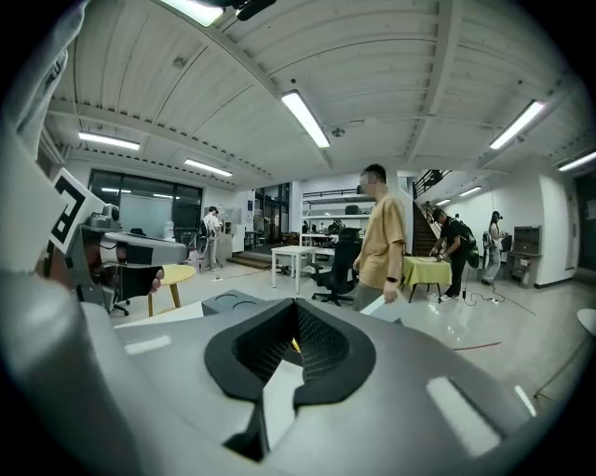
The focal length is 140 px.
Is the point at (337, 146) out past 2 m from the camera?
Yep.
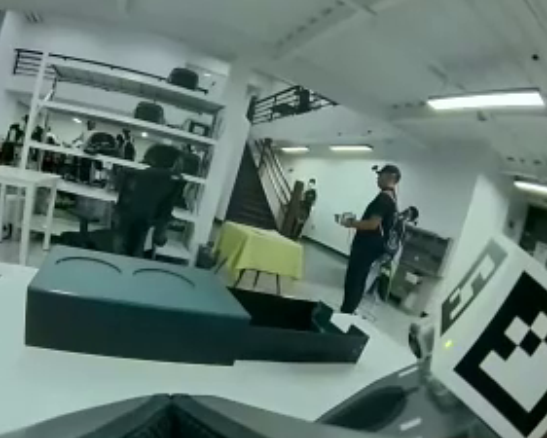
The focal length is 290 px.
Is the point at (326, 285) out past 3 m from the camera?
Yep.
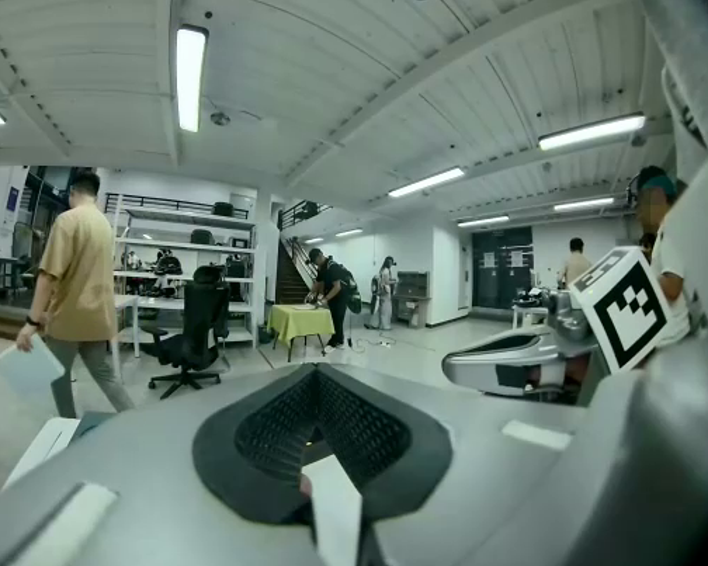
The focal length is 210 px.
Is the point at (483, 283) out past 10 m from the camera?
Nope.
